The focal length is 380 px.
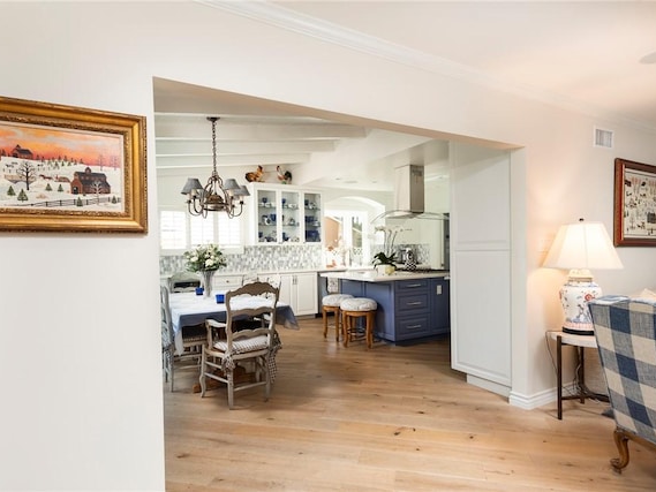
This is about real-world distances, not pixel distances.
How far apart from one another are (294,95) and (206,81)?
1.48ft

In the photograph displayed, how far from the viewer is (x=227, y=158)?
6200 millimetres

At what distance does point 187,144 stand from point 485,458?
481 cm

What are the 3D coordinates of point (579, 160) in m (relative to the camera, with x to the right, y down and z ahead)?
(2.19, -0.74, 3.39)

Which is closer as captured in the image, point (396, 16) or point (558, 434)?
point (396, 16)

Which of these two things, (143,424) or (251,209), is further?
(251,209)

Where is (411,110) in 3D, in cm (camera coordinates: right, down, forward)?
(52, -86, 243)

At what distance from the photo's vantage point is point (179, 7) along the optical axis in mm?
1723

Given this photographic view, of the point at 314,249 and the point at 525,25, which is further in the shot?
the point at 314,249

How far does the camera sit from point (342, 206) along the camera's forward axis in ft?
26.7

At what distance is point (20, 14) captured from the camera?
1410 millimetres

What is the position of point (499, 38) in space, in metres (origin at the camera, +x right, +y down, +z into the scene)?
(1.01, -1.22, 2.28)

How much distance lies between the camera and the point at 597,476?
2.17 m

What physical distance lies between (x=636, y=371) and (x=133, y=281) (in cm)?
244

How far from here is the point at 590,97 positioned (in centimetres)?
322

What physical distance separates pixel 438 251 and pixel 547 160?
14.7 ft

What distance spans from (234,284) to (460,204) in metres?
4.17

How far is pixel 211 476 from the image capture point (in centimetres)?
218

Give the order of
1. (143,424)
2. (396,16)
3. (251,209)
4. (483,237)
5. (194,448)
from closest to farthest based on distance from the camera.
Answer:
(143,424)
(396,16)
(194,448)
(483,237)
(251,209)

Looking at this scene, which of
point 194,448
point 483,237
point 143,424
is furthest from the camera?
point 483,237

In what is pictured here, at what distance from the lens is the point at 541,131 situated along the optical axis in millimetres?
3132

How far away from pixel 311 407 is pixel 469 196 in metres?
2.28

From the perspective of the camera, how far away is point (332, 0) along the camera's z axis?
1.88 meters
